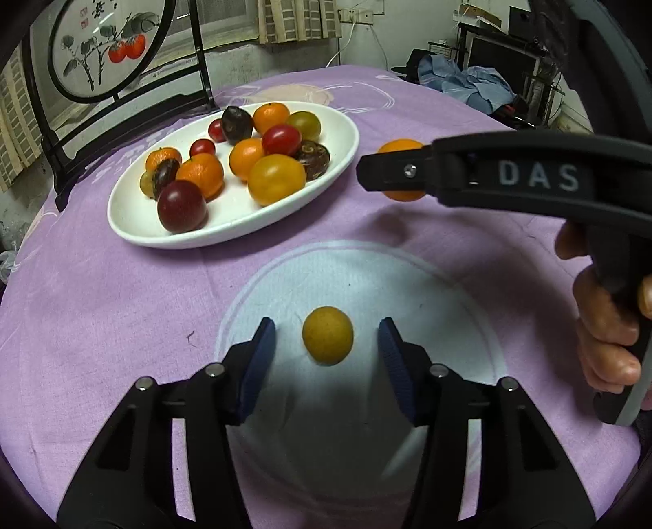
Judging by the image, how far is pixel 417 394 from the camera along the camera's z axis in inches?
2.71

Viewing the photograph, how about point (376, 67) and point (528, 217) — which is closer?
point (528, 217)

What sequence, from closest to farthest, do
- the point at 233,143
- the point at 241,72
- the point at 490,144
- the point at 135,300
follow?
the point at 490,144 < the point at 135,300 < the point at 233,143 < the point at 241,72

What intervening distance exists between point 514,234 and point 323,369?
182mm

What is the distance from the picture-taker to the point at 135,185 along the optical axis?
20.4 cm

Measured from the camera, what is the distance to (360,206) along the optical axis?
7.43 inches

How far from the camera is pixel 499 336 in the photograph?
0.119 metres

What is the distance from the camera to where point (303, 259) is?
15.9cm

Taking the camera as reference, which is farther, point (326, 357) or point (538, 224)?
point (538, 224)

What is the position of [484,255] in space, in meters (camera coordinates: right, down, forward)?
(0.115, -0.002, 0.155)

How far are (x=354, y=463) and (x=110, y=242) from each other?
0.263 metres

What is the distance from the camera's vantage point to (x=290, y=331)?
0.131 meters

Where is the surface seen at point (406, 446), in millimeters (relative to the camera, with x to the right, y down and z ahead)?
(38, 89, 89)

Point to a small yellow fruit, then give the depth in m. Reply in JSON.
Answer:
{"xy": [327, 341], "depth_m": 0.108}

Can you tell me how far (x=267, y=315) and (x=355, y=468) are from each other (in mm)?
95

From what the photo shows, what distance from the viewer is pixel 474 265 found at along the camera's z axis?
0.151 metres

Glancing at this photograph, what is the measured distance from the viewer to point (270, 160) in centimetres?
15.9

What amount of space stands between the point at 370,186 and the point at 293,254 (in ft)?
0.231

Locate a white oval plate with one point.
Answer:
[334, 163]
